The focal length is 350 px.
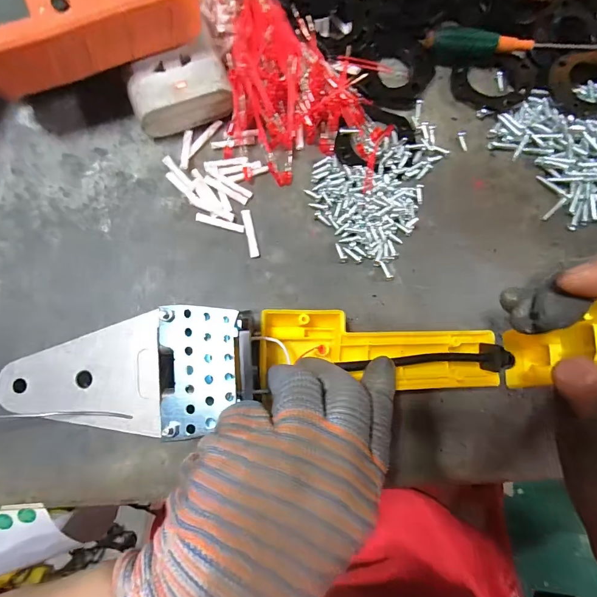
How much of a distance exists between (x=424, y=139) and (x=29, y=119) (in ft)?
0.88

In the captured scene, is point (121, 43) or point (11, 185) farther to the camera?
point (11, 185)

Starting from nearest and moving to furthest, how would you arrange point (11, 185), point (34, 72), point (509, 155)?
point (34, 72) → point (11, 185) → point (509, 155)

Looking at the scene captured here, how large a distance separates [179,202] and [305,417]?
164 mm

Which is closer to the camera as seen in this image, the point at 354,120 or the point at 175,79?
the point at 175,79

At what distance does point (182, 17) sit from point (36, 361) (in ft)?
0.69

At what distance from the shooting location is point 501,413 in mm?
222

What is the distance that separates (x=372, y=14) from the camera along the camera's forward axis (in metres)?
0.26

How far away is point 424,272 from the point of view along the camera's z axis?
240mm

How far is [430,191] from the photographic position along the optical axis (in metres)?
0.25

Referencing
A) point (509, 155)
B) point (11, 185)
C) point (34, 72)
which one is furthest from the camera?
point (509, 155)

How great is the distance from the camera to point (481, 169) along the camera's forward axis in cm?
25.8

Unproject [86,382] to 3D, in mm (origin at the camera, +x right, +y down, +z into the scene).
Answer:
(-115, 46, 184)

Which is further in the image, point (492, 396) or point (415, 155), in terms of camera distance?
point (415, 155)

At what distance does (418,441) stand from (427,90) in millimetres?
247

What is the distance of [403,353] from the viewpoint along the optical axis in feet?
0.71

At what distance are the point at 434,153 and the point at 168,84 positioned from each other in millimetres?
184

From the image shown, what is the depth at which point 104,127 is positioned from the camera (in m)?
0.23

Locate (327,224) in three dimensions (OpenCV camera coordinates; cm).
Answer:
(1.9, -5.0, 23.6)

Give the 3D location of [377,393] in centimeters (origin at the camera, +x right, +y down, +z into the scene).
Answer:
(4.1, 5.0, 18.0)

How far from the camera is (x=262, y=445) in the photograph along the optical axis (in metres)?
0.13

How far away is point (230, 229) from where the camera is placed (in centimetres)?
22.7

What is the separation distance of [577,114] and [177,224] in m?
0.29
